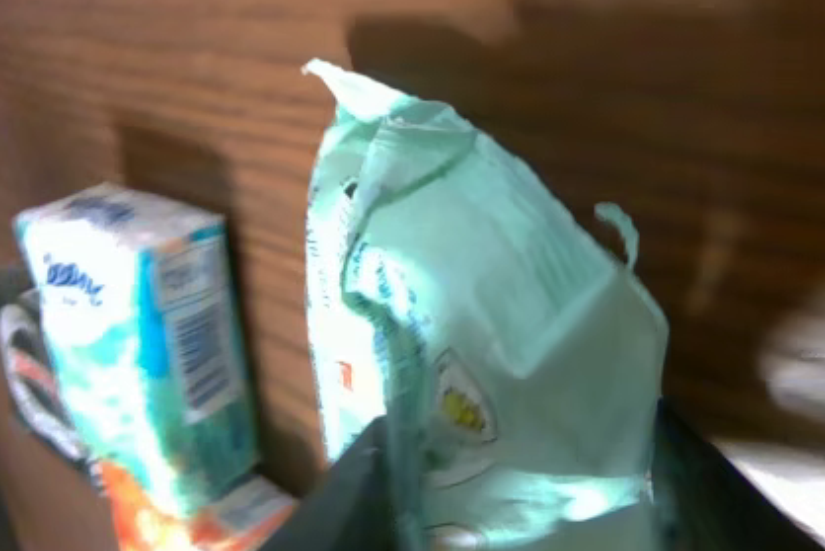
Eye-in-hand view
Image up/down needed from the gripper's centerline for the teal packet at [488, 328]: up
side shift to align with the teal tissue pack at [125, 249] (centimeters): left: 8
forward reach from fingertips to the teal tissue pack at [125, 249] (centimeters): 5
